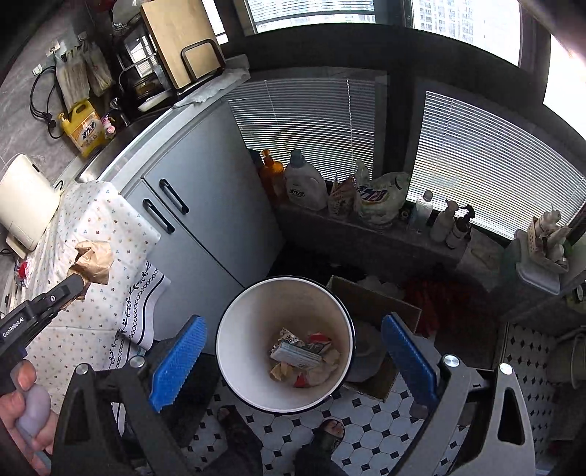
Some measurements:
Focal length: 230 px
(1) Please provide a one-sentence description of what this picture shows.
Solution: A hand-held gripper with blue pads is positioned above a round white bin containing rubbish, in a narrow room with a counter, grey cabinets, and bottles on a ledge beneath windows with blinds.
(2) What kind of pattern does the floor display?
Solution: The floor displays a geometric pattern of light tiles with small dark accents.
(3) I'd like the distance from the camera to the bin near (256,322). [cm]
Solution: 46.4
(4) Of the tiled floor near (385,424) and the spot at (312,405), which lies nearer to the camera?
Solution: spot at (312,405)
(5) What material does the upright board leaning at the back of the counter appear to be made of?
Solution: Wood
(6) depth from camera for the spot at (136,237)
[cm]
Solution: 39.0
